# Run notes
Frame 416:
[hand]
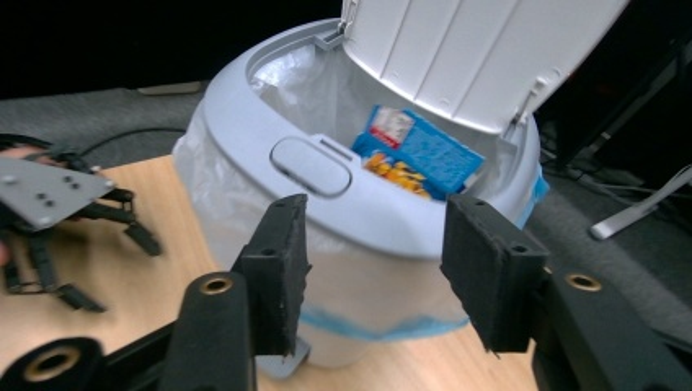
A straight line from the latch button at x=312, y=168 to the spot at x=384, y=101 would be 15.1cm long.
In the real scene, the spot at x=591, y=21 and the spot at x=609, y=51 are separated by 192.0cm, point to point.
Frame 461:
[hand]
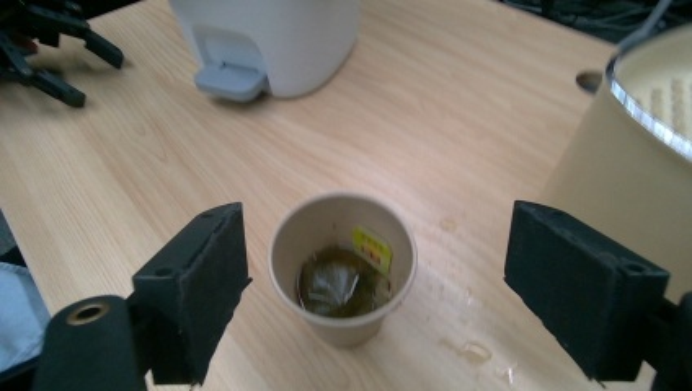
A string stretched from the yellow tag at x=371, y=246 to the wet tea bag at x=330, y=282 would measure 3.3cm.
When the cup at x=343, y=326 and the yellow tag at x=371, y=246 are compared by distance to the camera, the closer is the cup.
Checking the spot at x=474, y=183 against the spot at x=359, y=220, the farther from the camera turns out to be the spot at x=474, y=183.
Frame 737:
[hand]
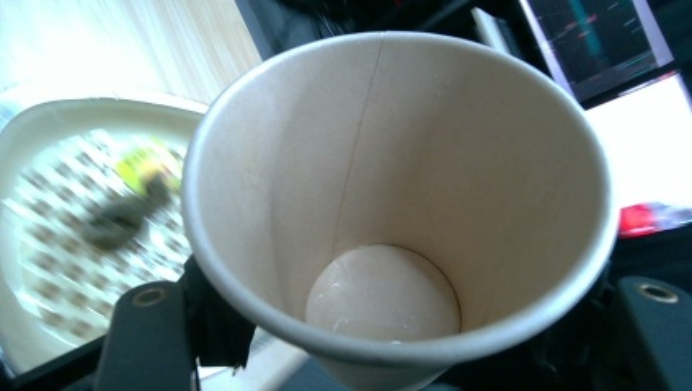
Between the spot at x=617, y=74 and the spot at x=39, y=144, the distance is 192.8cm.
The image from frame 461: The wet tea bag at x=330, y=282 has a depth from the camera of 21.2cm.
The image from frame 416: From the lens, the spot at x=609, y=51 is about 165.3cm away.
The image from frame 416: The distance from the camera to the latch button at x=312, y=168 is 16.5cm.
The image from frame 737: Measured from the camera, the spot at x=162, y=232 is 18.9cm away.
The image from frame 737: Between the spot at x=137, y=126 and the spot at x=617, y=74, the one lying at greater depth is the spot at x=617, y=74.
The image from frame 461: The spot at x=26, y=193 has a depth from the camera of 30.4cm.
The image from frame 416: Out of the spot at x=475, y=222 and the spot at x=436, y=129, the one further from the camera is the spot at x=436, y=129.
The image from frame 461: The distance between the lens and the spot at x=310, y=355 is 22.2cm.
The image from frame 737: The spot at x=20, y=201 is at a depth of 15.2cm.
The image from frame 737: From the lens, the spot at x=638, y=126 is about 146.5cm away.
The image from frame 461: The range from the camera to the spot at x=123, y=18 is 48.3cm.
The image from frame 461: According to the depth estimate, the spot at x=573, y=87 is 37.7cm from the camera.
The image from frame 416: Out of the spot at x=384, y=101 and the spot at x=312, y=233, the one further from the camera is the spot at x=384, y=101.
